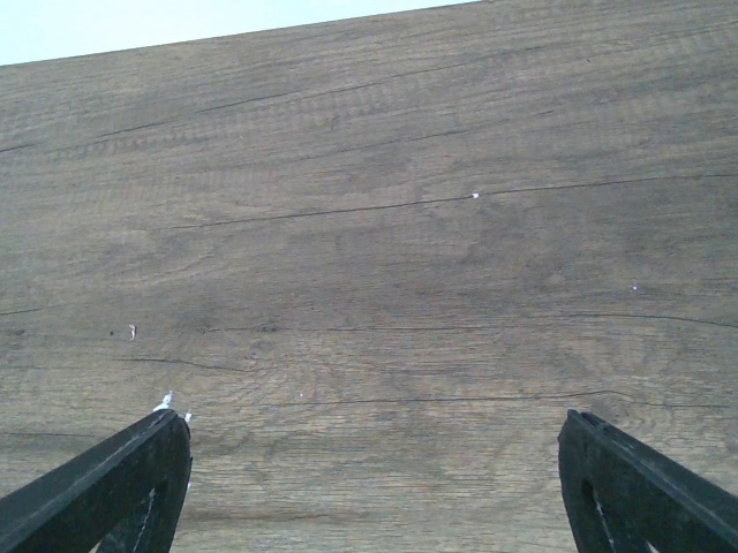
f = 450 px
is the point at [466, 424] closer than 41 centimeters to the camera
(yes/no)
yes
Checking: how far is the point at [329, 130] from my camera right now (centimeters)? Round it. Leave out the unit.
31
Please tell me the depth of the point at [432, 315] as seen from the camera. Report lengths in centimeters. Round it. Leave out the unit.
26
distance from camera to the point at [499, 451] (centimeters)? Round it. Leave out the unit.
23
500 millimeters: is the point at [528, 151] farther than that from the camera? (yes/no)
no
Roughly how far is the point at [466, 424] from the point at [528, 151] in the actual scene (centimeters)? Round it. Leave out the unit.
17
